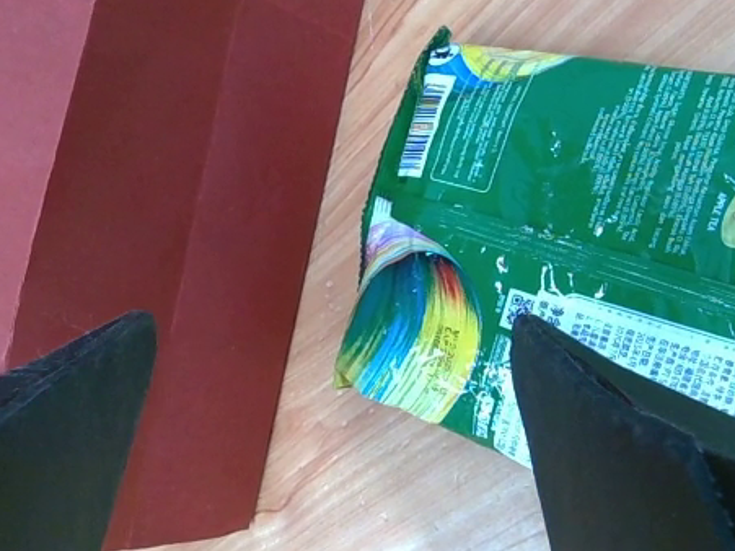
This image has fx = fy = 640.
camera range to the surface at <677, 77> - 178 mm
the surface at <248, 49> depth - 224 mm
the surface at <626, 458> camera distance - 89 mm
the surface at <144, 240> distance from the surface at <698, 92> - 176 mm
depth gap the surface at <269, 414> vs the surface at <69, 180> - 82 mm
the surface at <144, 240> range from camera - 211 mm
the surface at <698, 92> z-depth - 174 mm
